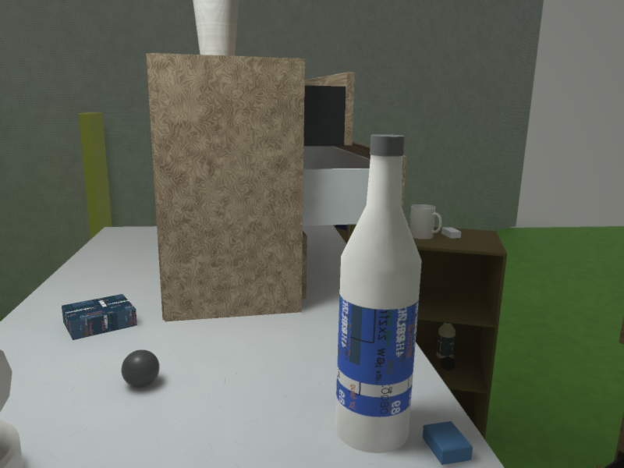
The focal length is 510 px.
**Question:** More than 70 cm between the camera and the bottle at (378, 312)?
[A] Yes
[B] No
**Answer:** B

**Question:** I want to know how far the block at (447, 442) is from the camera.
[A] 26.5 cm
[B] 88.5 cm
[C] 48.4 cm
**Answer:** C

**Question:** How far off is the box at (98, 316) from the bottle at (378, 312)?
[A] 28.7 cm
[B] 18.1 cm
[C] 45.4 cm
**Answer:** C

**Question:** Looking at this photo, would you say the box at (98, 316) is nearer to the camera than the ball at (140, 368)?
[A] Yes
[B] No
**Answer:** B

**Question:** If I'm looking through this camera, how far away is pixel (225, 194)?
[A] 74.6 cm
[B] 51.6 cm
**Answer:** A

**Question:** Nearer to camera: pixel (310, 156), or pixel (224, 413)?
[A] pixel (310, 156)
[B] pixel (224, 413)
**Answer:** B

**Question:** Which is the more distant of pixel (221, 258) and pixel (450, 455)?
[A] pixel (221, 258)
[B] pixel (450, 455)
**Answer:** A

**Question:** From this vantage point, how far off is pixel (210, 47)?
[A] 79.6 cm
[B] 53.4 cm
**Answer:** A

